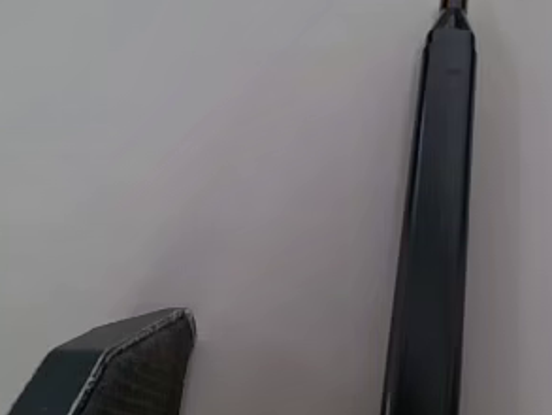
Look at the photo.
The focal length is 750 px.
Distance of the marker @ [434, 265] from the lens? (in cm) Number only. 9.4
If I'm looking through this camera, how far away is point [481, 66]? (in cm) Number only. 12.1
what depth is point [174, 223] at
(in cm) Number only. 11.2
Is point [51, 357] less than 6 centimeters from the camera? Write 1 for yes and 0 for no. 0
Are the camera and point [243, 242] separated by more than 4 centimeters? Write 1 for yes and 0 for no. 1
